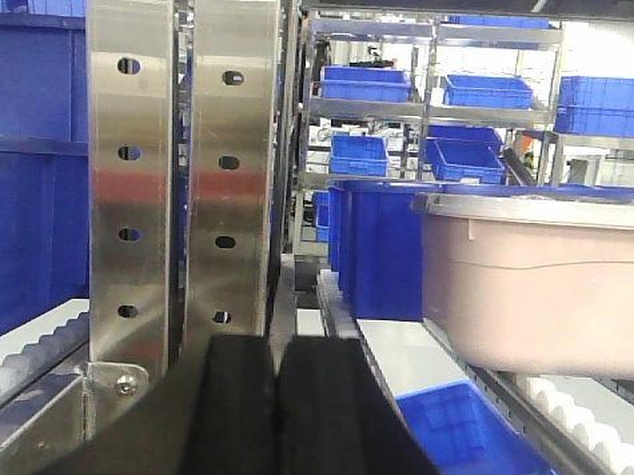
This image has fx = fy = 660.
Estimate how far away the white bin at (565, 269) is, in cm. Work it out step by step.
Real size ≈ 14.5 cm
Edges: (560, 372), (569, 201)
Apparent size = √((569 − 560)² + (372 − 201)²) = 171 px
Depth = focal length × real size ÷ apparent size = 660 × 14.5 ÷ 171 = 56.0 cm
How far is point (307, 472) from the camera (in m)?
0.078
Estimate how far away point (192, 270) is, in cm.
40.4
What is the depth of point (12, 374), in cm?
39.8
